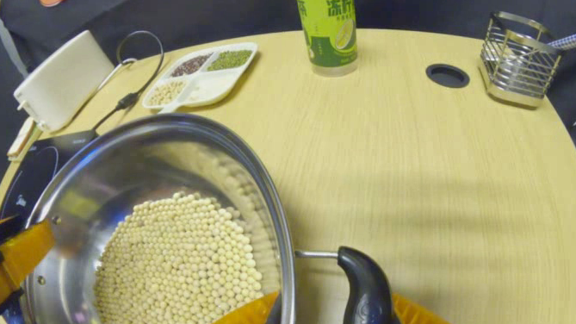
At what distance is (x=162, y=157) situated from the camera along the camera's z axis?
0.21 metres

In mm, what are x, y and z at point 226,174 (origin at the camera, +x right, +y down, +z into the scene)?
(-43, 9, 189)

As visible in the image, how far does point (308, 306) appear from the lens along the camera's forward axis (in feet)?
0.56

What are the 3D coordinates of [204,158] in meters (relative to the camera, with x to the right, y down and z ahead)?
(-0.061, -0.003, 0.195)

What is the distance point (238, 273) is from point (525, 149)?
0.997 feet

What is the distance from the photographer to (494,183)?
19.6cm

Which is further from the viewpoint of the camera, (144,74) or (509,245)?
(144,74)

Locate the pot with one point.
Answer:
[133,157]

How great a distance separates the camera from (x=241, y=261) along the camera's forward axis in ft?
0.59

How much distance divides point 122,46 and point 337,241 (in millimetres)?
661

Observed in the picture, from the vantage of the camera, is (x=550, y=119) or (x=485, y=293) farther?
(x=550, y=119)

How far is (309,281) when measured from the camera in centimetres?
18.3

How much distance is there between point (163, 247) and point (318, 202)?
0.454ft

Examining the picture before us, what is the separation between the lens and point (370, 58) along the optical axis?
1.163 ft

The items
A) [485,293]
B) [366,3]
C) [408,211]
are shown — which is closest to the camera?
[485,293]

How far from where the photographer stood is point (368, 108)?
0.29 m

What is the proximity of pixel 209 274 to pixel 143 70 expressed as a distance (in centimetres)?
51.7

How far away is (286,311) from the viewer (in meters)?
0.10

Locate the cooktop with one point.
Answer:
(29, 174)
